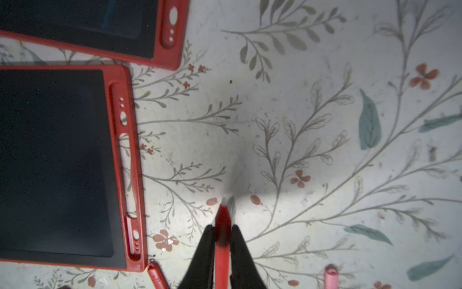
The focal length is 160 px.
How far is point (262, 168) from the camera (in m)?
0.109
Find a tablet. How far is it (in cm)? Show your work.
Position in the image: (66, 222)
Edges: (73, 65), (73, 265)
Size in pixels = 265 - 65 = 200 px
Real size ≈ 14.5 cm
Distance = focal length × real size / size in pixels = 160 × 14.5 / 200 = 11.6 cm
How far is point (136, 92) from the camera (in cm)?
10.6
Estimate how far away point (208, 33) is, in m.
0.096
